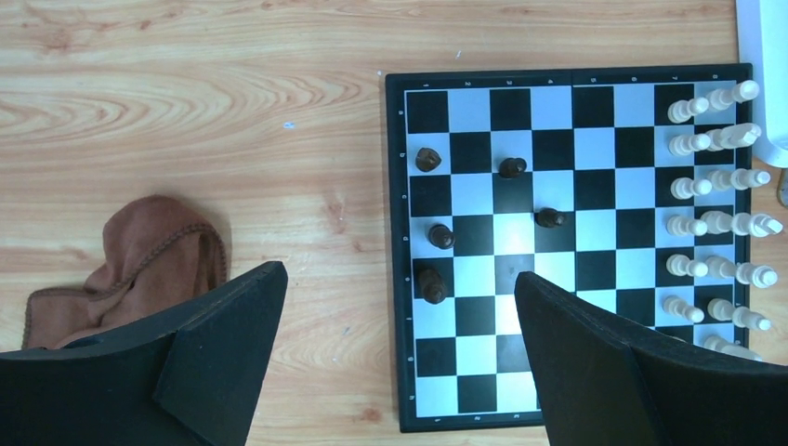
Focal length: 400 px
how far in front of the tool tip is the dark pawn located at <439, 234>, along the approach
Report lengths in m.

0.101m

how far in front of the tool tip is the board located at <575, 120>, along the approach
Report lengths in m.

0.179m

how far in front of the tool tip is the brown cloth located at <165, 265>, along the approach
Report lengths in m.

0.076m

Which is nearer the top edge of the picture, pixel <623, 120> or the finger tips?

pixel <623, 120>

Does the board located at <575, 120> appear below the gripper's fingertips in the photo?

no

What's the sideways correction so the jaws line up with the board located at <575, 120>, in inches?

right: 5.2in

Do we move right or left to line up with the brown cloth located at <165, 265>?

left

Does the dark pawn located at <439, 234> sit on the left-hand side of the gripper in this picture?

no

